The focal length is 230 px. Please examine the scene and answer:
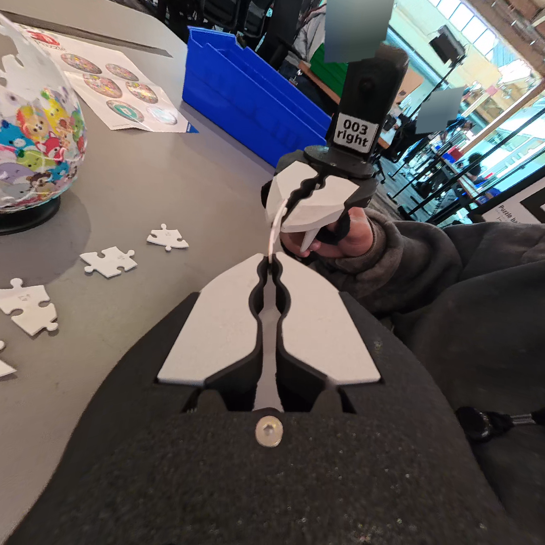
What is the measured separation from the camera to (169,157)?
0.322 meters

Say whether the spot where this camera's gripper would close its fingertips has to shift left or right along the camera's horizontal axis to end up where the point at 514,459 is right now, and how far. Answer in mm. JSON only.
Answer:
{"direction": "right", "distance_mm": 203}

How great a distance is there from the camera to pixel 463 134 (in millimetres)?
4441

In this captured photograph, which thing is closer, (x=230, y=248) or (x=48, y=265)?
(x=48, y=265)

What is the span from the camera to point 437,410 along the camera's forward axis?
0.056 metres

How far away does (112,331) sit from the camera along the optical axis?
174 millimetres

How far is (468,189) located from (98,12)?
3406mm

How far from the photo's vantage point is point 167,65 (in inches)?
19.10

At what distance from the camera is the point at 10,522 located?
110 mm

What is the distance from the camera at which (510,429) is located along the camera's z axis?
8.02 inches

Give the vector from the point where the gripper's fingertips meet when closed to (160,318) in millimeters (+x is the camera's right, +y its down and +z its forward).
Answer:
(-95, 49, 54)

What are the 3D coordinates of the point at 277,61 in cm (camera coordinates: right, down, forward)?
(4.2, -168.9, 183.2)

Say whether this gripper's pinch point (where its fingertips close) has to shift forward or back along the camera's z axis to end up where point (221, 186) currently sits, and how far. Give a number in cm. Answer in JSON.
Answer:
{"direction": "forward", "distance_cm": 20.5}

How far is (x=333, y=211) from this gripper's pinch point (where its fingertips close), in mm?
63

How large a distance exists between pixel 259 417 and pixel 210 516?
0.017 m

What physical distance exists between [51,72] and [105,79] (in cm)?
28.7

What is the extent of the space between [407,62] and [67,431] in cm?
33.7

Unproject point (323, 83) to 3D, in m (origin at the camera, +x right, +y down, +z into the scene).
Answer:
(0.308, -1.144, 1.381)

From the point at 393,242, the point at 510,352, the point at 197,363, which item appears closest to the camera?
the point at 197,363

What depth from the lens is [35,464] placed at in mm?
122

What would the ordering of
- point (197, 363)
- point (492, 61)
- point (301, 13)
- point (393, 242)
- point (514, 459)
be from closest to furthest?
1. point (197, 363)
2. point (514, 459)
3. point (393, 242)
4. point (301, 13)
5. point (492, 61)

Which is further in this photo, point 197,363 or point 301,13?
point 301,13

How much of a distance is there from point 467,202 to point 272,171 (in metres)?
3.011

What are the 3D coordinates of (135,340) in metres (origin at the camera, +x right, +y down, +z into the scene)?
(-0.107, 0.053, 0.179)

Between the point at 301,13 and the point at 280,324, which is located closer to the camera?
the point at 280,324

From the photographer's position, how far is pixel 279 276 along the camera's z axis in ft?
0.344

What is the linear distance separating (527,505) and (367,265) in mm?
237
